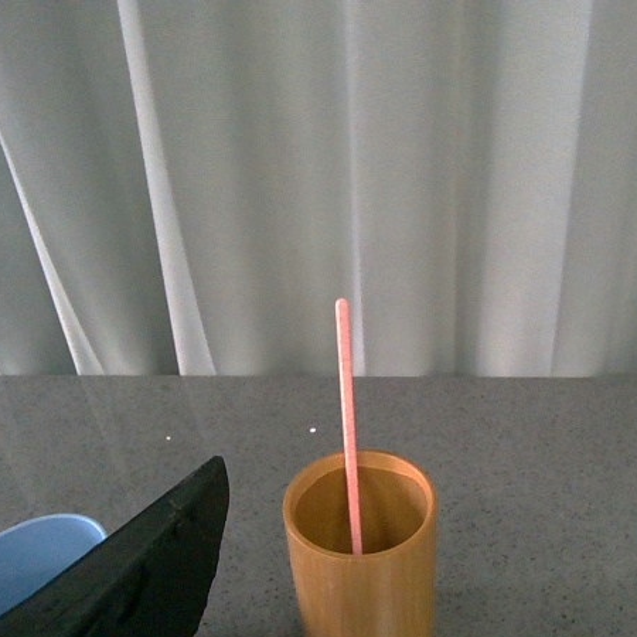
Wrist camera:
Operator: Vertically, in the gripper's view, how far is the blue cup seen at (23,558) from the jaws' center line?
Robot: Down by 19.5cm.
Operator: Could you estimate how far the blue cup seen at (23,558) is from the camera?
Robot: ~32.0cm.
Operator: Say whether the arm needs to shift left or right to align with the blue cup seen at (23,558).
Robot: Left.
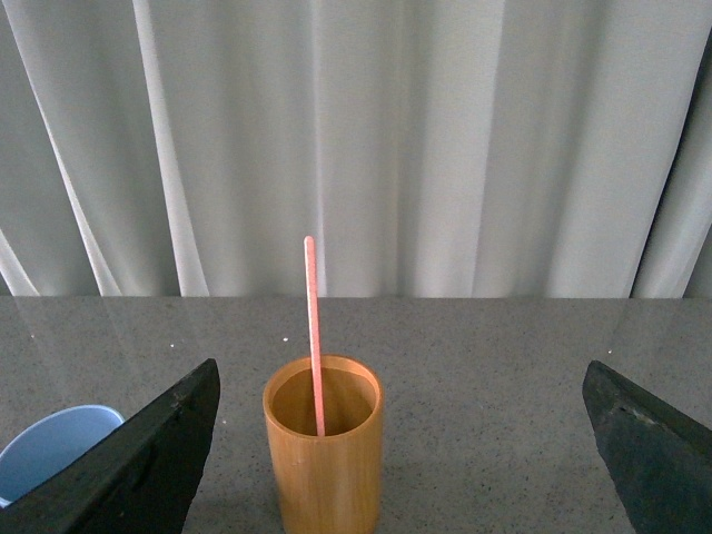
Operator: Vertically, in the gripper's view, how far is the blue cup seen at (48,445) from the jaws' center line?
Robot: Down by 19.6cm.
Operator: Could you estimate how far the blue cup seen at (48,445) is from the camera?
Robot: ~31.6cm.
Operator: Say whether the arm needs to shift left or right to align with the blue cup seen at (48,445).
Robot: Left.
